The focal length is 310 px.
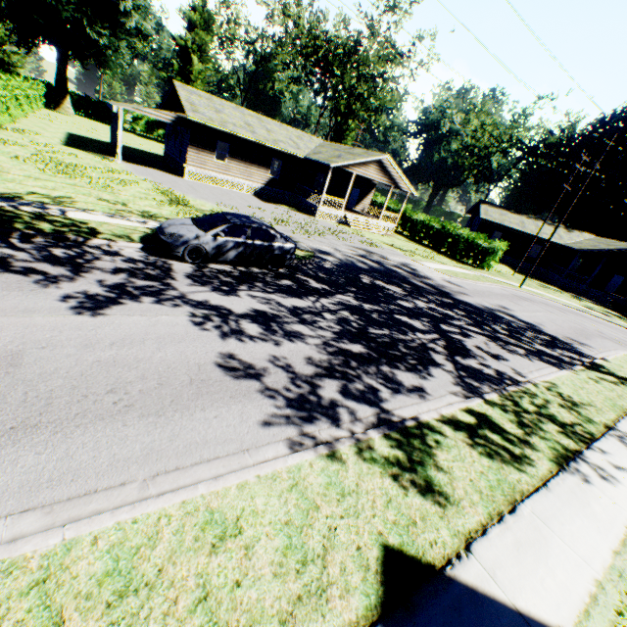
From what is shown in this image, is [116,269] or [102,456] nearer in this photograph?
[102,456]

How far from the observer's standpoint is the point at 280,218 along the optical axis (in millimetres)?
22391

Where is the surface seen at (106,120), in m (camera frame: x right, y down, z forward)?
(-35.48, -32.97, 53.69)

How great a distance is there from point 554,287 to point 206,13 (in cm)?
5726

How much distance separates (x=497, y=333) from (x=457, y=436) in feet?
29.6

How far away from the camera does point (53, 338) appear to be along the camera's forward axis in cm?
560

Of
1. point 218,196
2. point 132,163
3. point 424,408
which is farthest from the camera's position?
point 132,163

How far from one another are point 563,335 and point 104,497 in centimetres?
2073

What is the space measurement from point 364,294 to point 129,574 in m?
11.2

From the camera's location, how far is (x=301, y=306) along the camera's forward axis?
10.0 meters

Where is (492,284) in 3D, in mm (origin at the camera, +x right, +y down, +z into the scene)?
(13839, -2237, 24266)

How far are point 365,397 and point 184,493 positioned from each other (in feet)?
13.3

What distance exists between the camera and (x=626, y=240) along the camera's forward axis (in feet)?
149

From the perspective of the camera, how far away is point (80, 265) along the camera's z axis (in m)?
8.22

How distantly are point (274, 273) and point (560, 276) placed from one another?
39.3 metres

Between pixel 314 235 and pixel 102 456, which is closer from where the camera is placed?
pixel 102 456

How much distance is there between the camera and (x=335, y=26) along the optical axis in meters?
53.3

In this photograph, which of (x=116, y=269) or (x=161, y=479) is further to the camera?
(x=116, y=269)

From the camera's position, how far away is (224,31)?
63000 mm

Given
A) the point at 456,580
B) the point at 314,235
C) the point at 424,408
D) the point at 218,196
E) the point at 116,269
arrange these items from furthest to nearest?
1. the point at 218,196
2. the point at 314,235
3. the point at 116,269
4. the point at 424,408
5. the point at 456,580

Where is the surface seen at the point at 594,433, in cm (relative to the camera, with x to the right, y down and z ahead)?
(730, 312, 816)

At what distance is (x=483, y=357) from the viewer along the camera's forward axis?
35.5ft

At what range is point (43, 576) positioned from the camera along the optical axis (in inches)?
111
